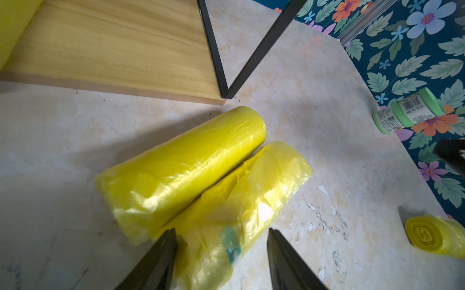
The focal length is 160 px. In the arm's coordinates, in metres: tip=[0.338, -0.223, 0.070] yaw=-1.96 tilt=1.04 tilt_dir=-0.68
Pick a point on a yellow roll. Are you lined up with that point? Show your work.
Yellow roll: at (221, 224)
Spot straight below the gripper: (223, 237)
Offset right in the image ≈ -0.001 m
Offset up in the image ≈ 0.007 m
Image right, in the arm's axes = (cos(yaw), sin(yaw)) = (cos(-1.96), sin(-1.96)) = (-0.379, -0.925)
Image up, in the arm's axes = (-sin(yaw), cos(yaw)) = (0.925, -0.379)
Move = offset right × image right + offset up × image up = -0.001 × (-0.379, -0.925) + 0.007 × (0.925, -0.379) = (0.007, -0.002) m
Target = tip + move = (0.338, -0.223) + (0.007, -0.002) = (0.345, -0.225) m
Length of the move = √(0.007² + (-0.002)²) = 0.007 m
Lined up (within 0.02 m)? 0.007 < 0.02, so yes
